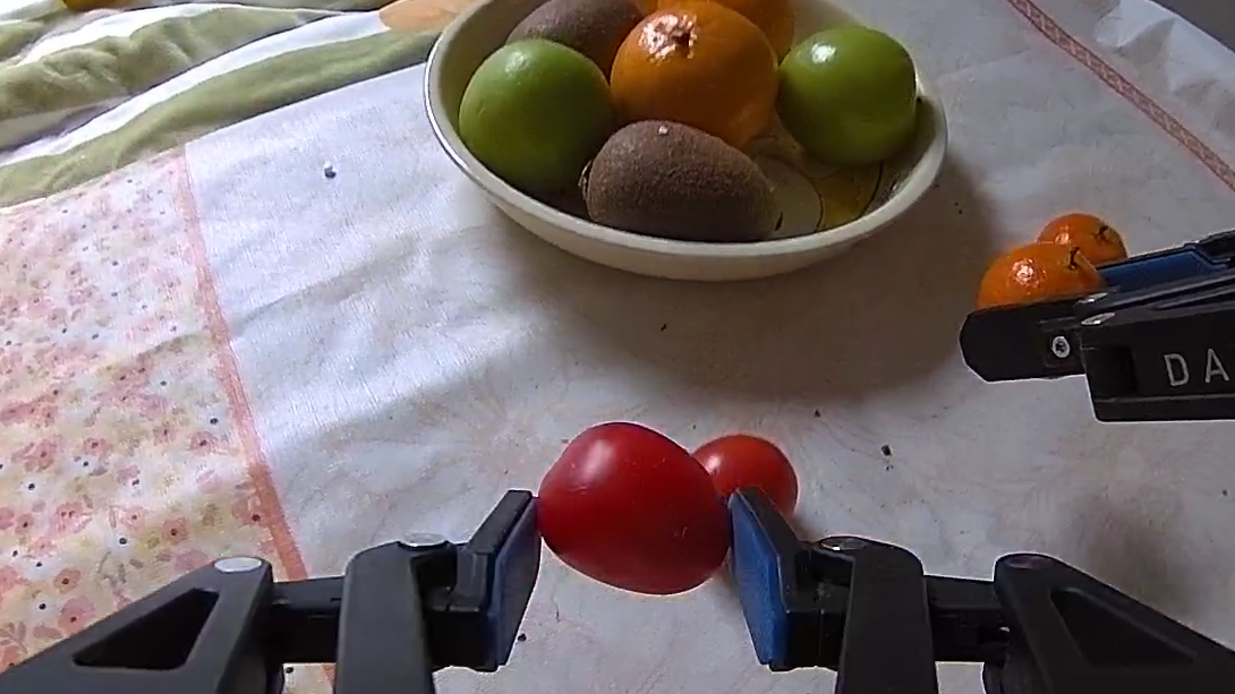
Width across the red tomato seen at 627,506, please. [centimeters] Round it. 3 cm
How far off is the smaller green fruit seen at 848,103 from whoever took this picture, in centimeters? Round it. 29 cm
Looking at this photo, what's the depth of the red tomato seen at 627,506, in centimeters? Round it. 14 cm
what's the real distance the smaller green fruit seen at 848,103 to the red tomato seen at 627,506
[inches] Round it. 8 in
